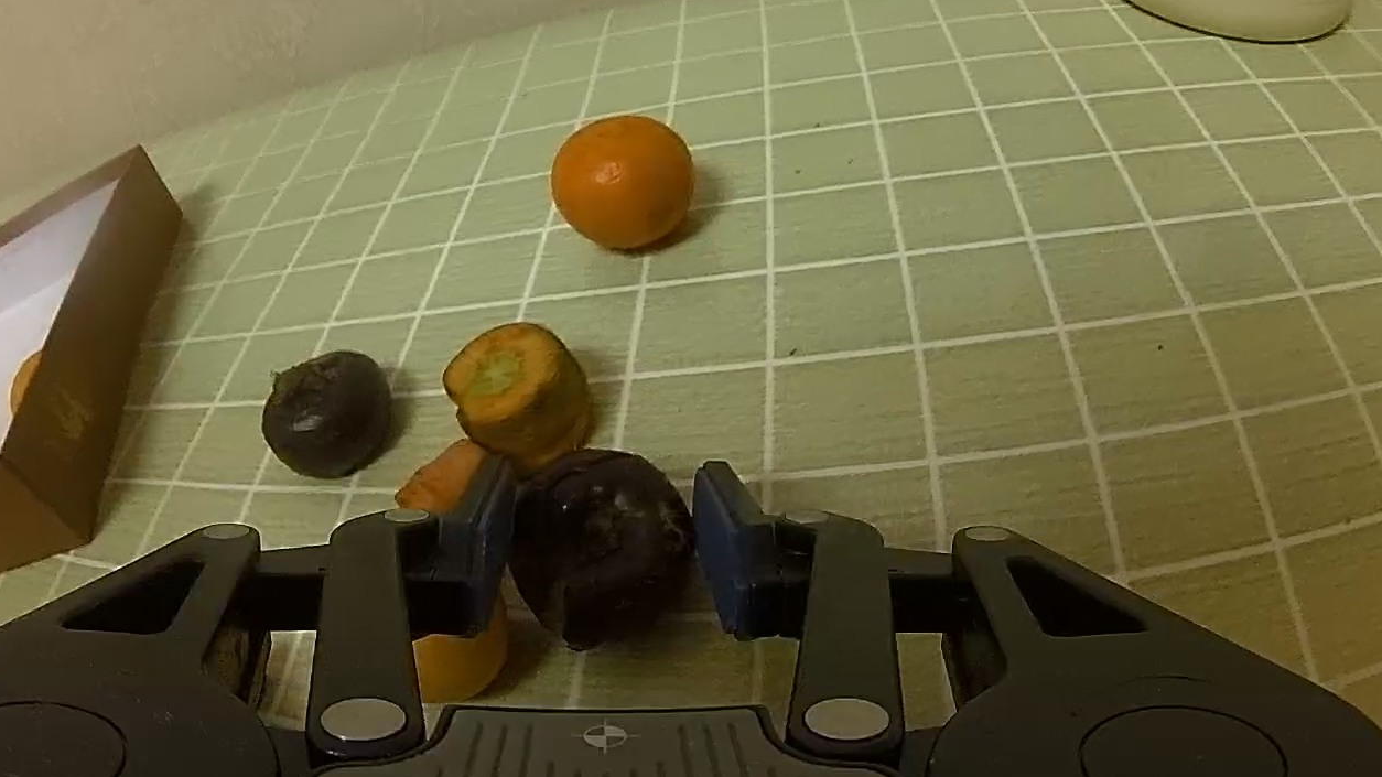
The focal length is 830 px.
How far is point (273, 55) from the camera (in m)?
0.475
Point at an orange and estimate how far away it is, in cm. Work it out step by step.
Location: (621, 175)
Endpoints: (551, 182), (692, 182)
Size in pixels = 692 − 551 = 141 px
Real size ≈ 4.3 cm
Distance = focal length × real size ÷ size in pixels = 830 × 4.3 ÷ 141 = 25.3 cm
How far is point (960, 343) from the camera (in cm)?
19.2
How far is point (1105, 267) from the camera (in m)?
0.193
